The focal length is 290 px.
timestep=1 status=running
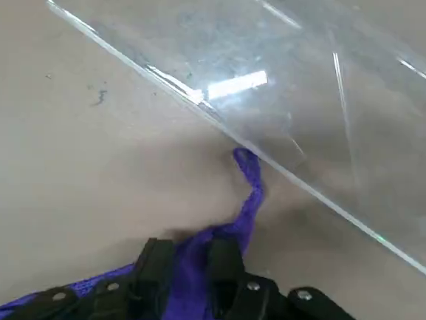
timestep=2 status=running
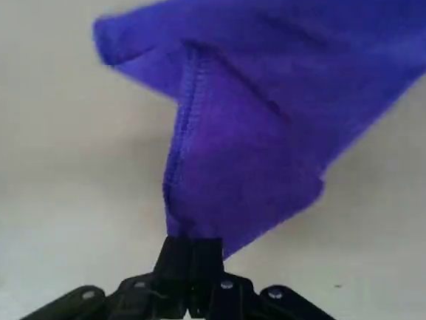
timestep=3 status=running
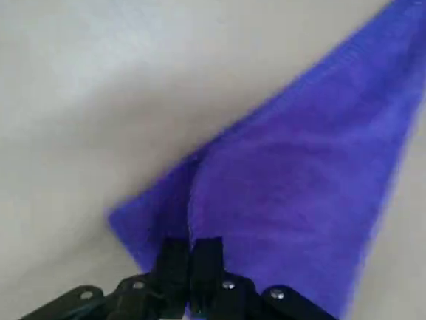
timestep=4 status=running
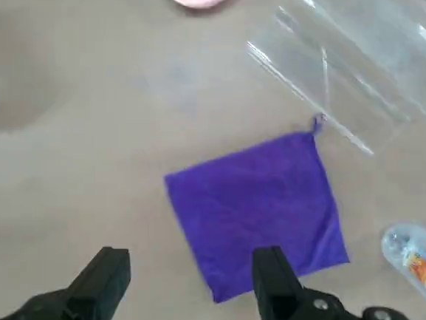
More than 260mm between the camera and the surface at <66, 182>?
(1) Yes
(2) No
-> (1)
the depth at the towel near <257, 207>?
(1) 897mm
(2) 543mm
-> (2)
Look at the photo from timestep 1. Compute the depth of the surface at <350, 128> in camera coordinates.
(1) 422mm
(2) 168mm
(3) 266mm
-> (2)
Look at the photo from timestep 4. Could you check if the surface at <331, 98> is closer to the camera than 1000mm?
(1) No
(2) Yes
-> (2)
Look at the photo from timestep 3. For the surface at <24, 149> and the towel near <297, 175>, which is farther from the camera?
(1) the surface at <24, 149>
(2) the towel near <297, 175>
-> (2)
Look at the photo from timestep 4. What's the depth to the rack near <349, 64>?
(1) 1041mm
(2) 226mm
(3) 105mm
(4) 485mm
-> (4)
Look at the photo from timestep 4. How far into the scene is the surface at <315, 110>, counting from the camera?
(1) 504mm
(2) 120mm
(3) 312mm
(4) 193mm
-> (1)
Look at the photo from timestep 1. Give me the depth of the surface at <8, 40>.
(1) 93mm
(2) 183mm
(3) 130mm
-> (2)
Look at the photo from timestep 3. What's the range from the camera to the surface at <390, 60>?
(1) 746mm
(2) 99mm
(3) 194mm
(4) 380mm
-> (3)
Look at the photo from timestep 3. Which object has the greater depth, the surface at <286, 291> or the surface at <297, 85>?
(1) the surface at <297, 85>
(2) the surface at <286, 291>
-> (1)
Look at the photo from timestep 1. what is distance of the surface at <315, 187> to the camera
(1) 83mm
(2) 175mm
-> (2)
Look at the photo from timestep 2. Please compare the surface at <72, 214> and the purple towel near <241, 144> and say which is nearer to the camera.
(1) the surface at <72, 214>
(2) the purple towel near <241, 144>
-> (2)
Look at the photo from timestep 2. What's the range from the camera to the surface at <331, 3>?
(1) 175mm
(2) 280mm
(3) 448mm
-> (1)
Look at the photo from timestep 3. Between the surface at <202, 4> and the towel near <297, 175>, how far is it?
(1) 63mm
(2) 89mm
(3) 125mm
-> (3)
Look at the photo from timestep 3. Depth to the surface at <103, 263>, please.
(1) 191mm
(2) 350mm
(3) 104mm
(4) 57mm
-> (1)
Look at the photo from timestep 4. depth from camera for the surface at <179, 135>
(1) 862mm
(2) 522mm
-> (2)
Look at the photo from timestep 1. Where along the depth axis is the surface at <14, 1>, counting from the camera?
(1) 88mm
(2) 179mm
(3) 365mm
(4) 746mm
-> (2)
